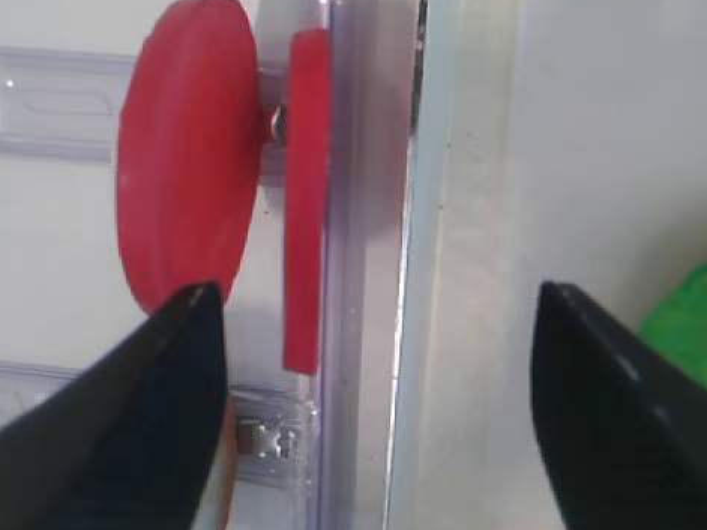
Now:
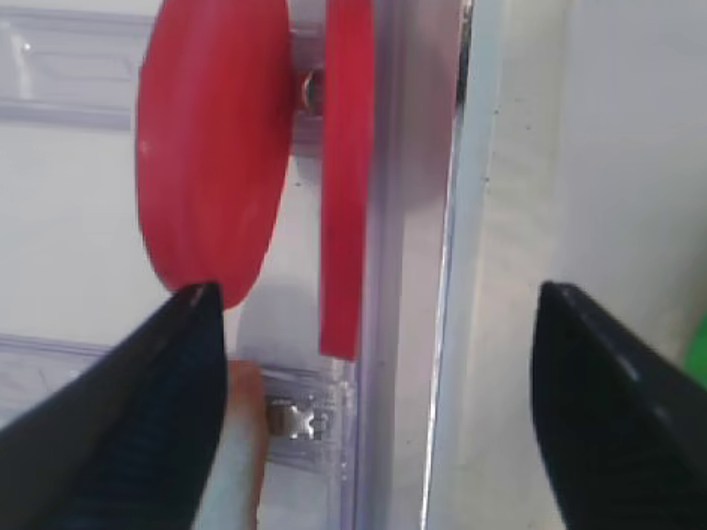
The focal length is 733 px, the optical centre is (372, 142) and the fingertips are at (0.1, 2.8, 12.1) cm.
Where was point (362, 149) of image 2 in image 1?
[322, 178]
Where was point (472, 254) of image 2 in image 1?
[428, 276]
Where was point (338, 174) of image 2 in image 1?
[300, 200]
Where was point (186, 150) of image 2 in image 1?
[163, 184]
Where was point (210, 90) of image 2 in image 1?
[185, 129]
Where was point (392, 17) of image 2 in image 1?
[352, 57]
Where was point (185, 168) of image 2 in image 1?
[161, 200]
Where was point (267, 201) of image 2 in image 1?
[237, 229]
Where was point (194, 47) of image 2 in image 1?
[170, 91]
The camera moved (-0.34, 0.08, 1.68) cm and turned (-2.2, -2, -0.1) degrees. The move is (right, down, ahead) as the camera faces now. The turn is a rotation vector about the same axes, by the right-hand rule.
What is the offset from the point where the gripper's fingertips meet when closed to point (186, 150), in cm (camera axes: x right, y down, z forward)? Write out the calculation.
In image 1: (163, 184)
Lens distortion: small
With the camera's turn undone = (163, 184) rotated by (2.2, 2, 0.1) degrees = (191, 155)
Disparity in x = 191 - 186 = 5 px, too small to triangulate
Depth ~ 12.7 cm
Right of the camera = (x - centre x) * depth / focal length = (186 - 372) * 12.7 / 733 = -3.2 cm
Down from the camera = (y - centre y) * depth / focal length = (150 - 142) * 12.7 / 733 = 0.1 cm
Offset = (right, down, depth) - fingertips = (-3.2, 0.1, 12.7) - (0.1, 2.8, 12.1) = (-3.3, -2.7, 0.6) cm
Between the fingers? no
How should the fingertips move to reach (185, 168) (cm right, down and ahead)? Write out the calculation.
In image 1: (161, 200)
Lens distortion: small
With the camera's turn undone = (161, 200) rotated by (2.2, 2, 0.1) degrees = (189, 171)
Disparity in x = 189 - 185 = 4 px, too small to triangulate
Depth ~ 12.7 cm
Right of the camera = (x - centre x) * depth / focal length = (185 - 372) * 12.7 / 733 = -3.2 cm
Down from the camera = (y - centre y) * depth / focal length = (168 - 142) * 12.7 / 733 = 0.5 cm
Offset = (right, down, depth) - fingertips = (-3.2, 0.5, 12.7) - (0.1, 2.8, 12.1) = (-3.3, -2.3, 0.6) cm
Between the fingers? no
